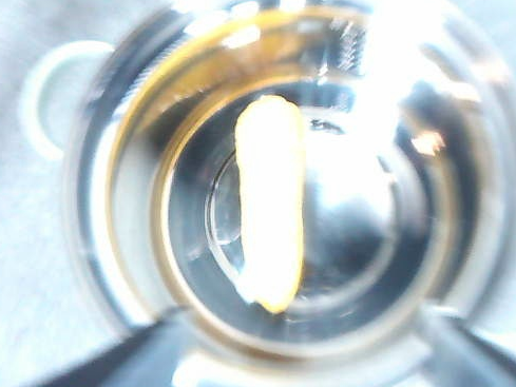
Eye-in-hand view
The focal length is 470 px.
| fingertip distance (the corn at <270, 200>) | 0.184 m |
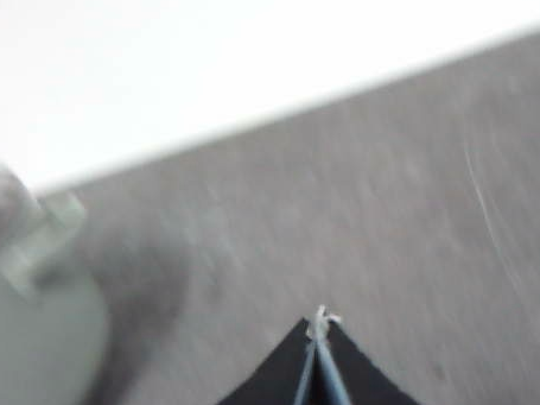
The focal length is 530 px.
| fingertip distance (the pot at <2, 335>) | 0.252 m |
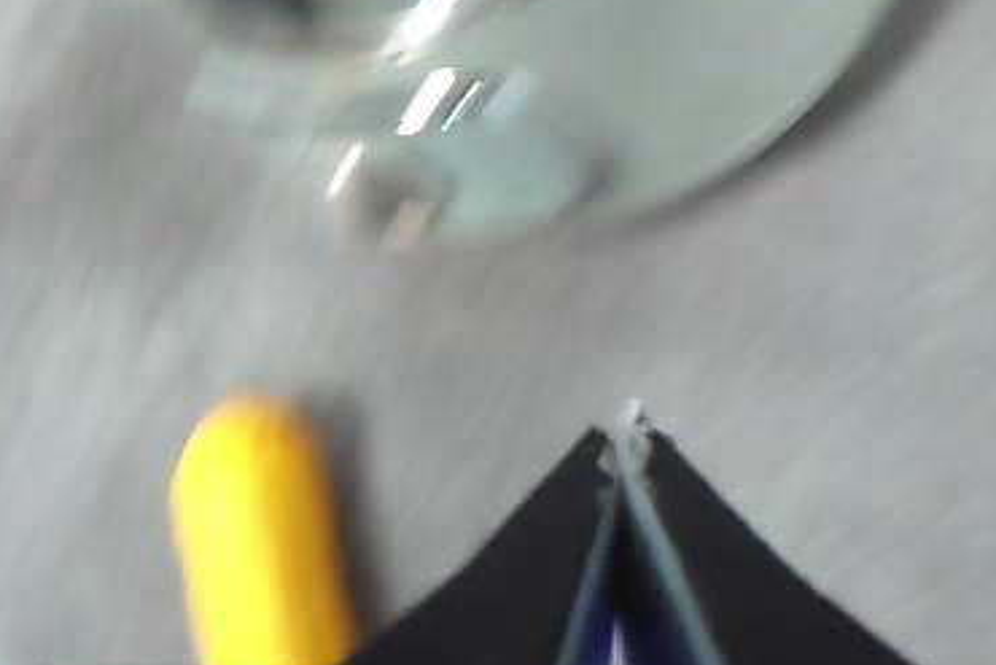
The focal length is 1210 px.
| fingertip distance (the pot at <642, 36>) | 0.203 m |
